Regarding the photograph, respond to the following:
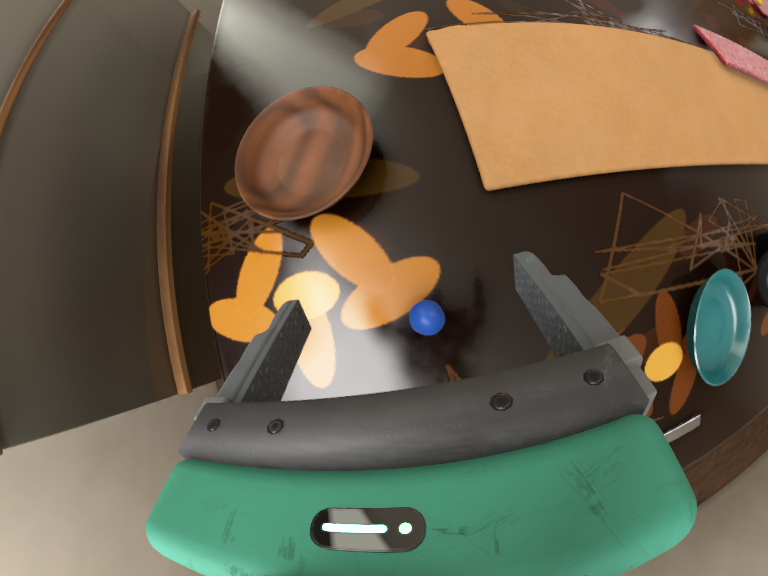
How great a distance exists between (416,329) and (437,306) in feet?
0.07

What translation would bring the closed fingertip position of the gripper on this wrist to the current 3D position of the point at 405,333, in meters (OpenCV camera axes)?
(0.006, 0.032, 0.084)

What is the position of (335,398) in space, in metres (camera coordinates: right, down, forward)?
(-0.011, 0.026, 0.068)

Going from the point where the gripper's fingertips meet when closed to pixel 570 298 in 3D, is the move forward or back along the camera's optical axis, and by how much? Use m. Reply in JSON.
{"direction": "back", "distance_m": 0.058}

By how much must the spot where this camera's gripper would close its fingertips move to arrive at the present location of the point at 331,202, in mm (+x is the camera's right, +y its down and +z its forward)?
(-49, -65, 59)

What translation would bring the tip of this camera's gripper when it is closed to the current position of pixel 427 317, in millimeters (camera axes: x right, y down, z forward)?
(19, 17, 56)

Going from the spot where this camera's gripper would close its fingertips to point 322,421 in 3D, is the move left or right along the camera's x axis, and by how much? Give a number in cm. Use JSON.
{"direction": "left", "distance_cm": 2.5}

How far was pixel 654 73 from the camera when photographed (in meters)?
0.18

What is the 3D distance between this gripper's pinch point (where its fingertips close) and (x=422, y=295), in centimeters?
8.4

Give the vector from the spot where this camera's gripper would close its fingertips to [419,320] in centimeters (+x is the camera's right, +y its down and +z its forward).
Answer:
(1.4, 2.0, 5.8)

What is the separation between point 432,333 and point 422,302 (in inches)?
0.92

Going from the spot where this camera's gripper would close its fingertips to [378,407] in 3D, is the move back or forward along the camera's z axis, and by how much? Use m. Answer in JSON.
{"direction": "back", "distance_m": 0.090}

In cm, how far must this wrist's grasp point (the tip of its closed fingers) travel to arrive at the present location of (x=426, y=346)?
9.4

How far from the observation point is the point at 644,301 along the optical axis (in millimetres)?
199

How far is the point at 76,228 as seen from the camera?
0.884 ft

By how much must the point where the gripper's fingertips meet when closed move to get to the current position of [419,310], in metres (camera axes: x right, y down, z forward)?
(0.014, 0.013, 0.060)

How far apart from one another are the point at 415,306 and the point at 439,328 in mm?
23

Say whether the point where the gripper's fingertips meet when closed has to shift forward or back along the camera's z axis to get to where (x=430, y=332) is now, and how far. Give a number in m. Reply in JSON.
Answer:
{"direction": "forward", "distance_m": 0.061}

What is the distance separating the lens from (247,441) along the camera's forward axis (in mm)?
60

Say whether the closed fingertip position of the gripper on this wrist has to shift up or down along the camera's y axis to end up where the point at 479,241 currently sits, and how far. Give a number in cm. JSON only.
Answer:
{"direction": "up", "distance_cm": 3.9}
